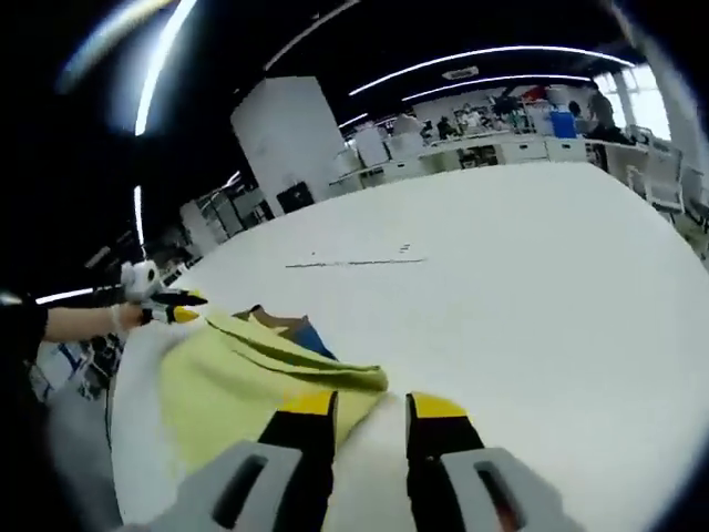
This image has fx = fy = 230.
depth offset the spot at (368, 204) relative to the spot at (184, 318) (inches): 14.0
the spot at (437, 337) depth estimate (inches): 7.1
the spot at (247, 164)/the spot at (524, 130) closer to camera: spot at (247, 164)
